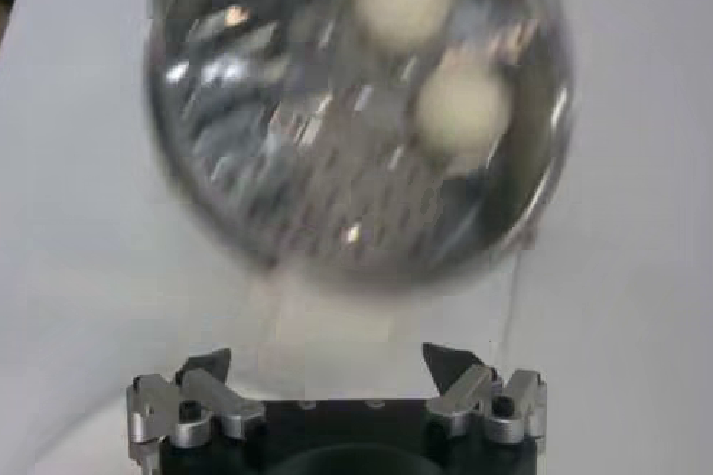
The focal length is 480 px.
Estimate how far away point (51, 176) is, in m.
0.42
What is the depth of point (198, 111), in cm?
32.2
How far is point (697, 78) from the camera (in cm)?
59.3
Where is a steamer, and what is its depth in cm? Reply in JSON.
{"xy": [277, 160], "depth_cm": 34.1}
